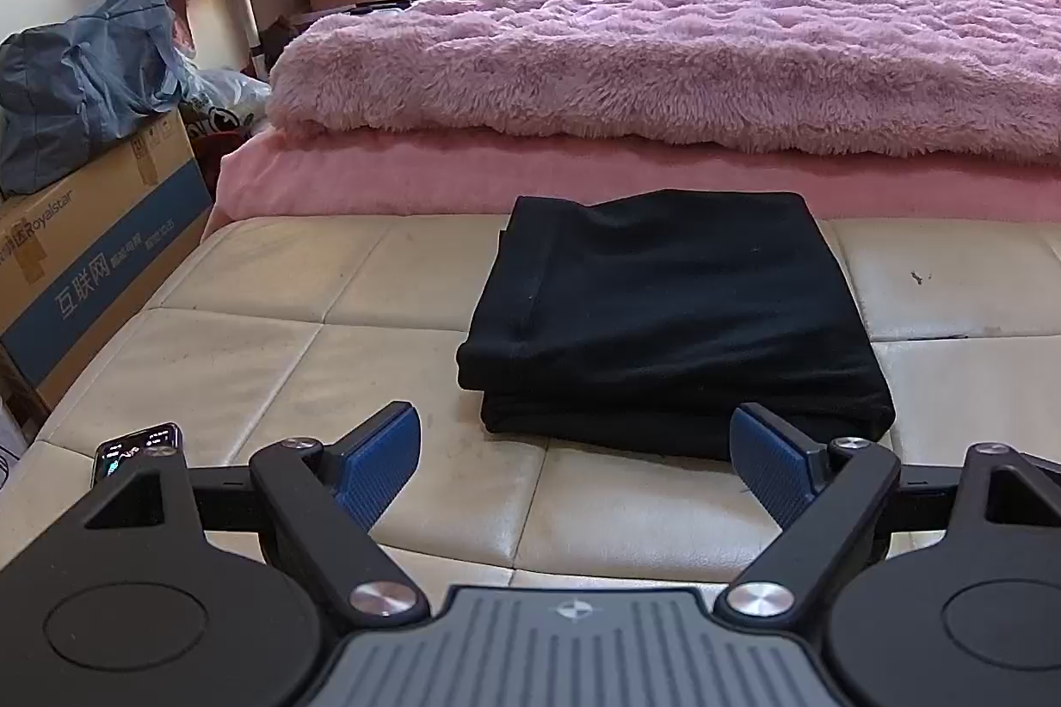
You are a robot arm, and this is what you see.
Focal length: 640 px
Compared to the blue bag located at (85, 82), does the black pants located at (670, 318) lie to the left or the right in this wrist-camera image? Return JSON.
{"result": "right"}

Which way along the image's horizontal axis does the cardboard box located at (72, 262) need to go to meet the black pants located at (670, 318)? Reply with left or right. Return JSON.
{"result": "right"}

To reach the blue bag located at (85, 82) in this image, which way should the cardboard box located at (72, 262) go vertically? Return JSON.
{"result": "up"}

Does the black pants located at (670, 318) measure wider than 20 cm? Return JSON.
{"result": true}

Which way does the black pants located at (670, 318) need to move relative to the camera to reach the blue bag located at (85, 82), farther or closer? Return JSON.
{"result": "farther"}

